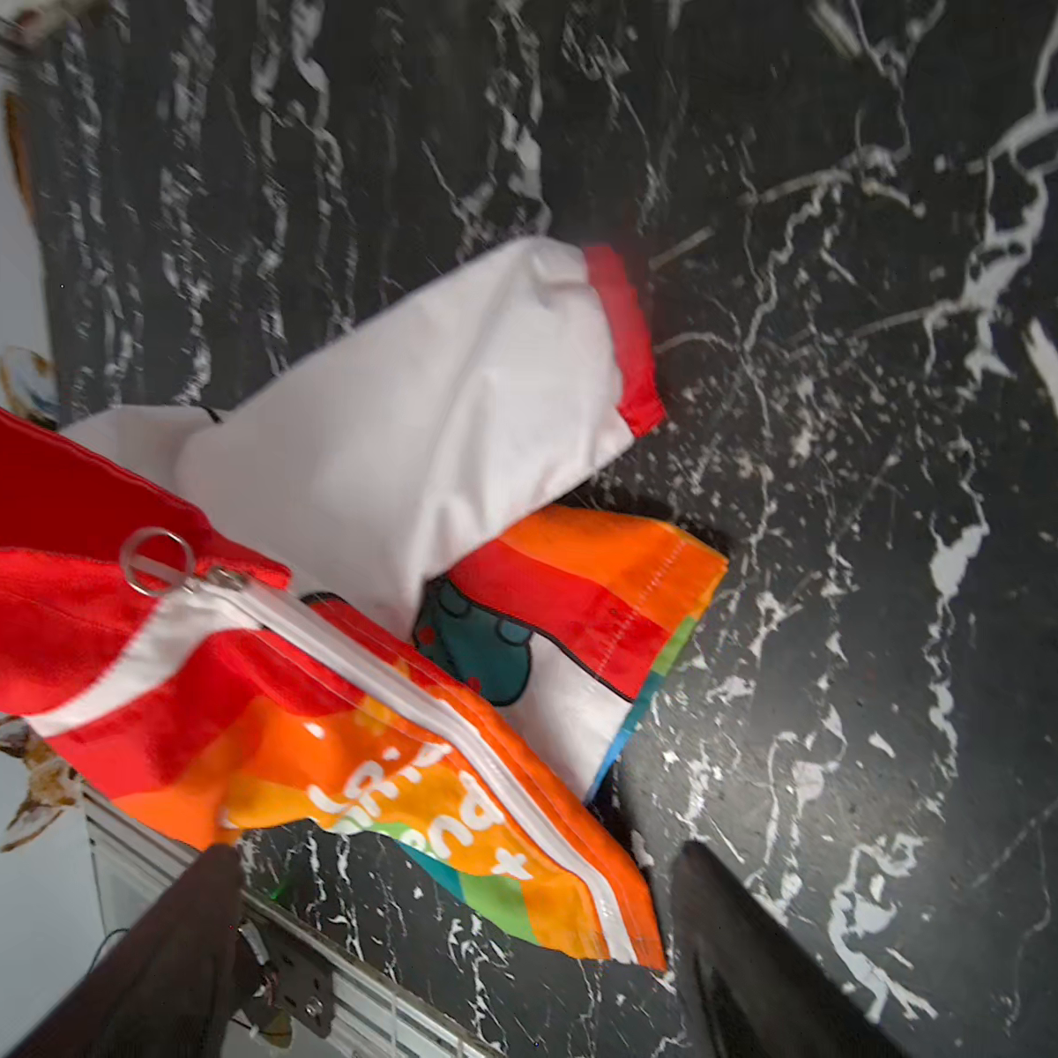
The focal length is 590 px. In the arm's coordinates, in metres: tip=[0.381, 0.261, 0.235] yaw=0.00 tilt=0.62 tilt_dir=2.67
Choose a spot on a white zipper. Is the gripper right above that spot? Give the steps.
White zipper: pixel (440, 716)
Where the gripper would land: (709, 578)
Gap right in the picture ≈ -0.072 m
Gap up in the picture ≈ -0.037 m
Picture right, in the arm's axes = (cos(yaw), sin(yaw)) = (cos(0.00), sin(0.00)) = (1.000, 0.000)
Picture up, in the arm's axes = (-sin(yaw), cos(yaw)) = (0.000, 1.000)
Move = gap right × picture right + gap up × picture up = -0.072 × (1.000, 0.000) + (-0.037) × (0.000, 1.000) = (-0.072, -0.037) m
Goal = tip + move = (0.381, 0.261) + (-0.072, -0.037) = (0.309, 0.224) m
Distance to move = √((-0.072)² + (-0.037)²) = 0.081 m
Lined up (within 0.02 m)? 0.081 ≥ 0.02, so no
